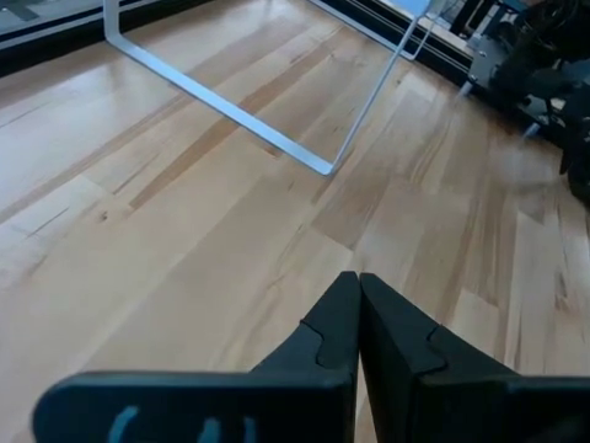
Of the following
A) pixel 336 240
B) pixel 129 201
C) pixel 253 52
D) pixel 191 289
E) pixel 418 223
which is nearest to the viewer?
pixel 191 289

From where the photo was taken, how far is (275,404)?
0.035 m

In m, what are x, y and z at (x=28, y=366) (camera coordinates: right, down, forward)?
(-0.122, 0.066, 0.191)

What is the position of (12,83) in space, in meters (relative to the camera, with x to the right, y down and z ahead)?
(-0.196, -0.097, 0.293)

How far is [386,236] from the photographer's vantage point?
1.026 ft

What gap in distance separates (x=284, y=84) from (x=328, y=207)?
15.9 cm

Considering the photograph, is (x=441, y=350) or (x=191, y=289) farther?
(x=191, y=289)

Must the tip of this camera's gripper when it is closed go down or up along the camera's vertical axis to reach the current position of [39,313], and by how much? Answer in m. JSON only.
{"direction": "down", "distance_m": 0.025}

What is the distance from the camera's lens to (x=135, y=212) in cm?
25.8

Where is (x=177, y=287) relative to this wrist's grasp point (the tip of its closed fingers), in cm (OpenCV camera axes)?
(-8.6, 1.8, 12.8)

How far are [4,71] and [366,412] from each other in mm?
332

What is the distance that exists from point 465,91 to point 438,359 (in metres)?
0.551

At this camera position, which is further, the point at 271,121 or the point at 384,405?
the point at 271,121

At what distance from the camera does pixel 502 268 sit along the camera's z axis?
33.2 centimetres

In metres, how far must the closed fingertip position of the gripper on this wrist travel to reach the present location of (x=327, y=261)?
0.172

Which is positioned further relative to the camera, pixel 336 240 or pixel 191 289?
pixel 336 240

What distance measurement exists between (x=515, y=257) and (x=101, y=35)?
0.412m

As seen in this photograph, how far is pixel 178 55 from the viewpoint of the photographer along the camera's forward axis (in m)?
0.375

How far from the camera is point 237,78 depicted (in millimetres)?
383

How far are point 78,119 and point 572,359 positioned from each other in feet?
1.341

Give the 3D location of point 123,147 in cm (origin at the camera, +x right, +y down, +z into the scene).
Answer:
(-11.9, -5.2, 28.8)

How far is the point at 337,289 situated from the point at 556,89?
454 mm

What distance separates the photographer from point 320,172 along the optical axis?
334 mm

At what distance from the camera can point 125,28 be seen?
371mm

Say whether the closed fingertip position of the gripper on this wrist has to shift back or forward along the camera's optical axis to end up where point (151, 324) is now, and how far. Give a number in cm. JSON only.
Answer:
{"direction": "forward", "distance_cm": 11.0}

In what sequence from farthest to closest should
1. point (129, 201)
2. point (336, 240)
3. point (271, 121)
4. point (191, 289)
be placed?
point (271, 121)
point (336, 240)
point (129, 201)
point (191, 289)

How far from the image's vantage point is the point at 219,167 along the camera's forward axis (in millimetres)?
304
